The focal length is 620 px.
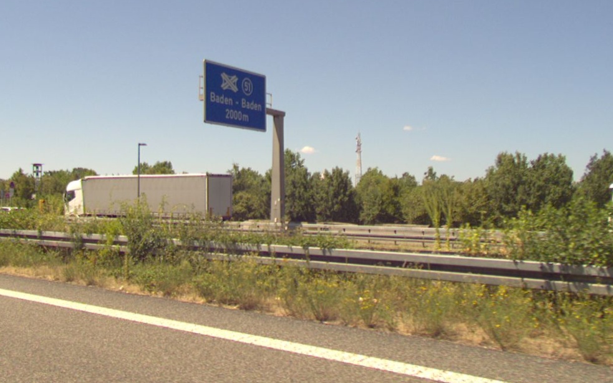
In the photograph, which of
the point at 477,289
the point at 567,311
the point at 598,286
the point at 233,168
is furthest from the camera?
the point at 233,168

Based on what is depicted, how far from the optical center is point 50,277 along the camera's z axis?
11.0m

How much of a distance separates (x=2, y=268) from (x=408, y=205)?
37554 mm

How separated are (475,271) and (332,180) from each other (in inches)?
1721

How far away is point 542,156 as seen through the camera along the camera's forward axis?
4284cm

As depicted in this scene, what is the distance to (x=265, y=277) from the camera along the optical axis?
29.9 ft

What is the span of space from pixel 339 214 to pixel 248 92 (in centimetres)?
2074

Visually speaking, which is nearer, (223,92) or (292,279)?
(292,279)

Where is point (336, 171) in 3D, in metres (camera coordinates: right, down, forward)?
(2.35, -1.64, 51.66)

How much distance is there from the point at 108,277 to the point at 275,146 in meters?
24.3

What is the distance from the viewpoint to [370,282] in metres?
8.26

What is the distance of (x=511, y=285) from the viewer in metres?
7.50

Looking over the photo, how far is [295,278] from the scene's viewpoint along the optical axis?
8.37 meters

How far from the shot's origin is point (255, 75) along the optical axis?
32492 mm

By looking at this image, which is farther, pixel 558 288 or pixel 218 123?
pixel 218 123

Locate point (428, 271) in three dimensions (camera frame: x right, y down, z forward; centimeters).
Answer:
(147, 94, 789)

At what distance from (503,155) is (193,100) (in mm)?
29883

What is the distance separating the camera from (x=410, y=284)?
7.92m

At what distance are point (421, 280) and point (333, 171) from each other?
44.6 metres

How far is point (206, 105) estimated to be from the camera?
29326 mm

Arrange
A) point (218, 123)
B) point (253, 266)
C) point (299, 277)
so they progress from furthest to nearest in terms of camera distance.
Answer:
point (218, 123) > point (253, 266) > point (299, 277)

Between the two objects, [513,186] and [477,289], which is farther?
[513,186]

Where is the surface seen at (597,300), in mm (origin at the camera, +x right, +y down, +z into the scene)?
(3099, 1144, 7197)
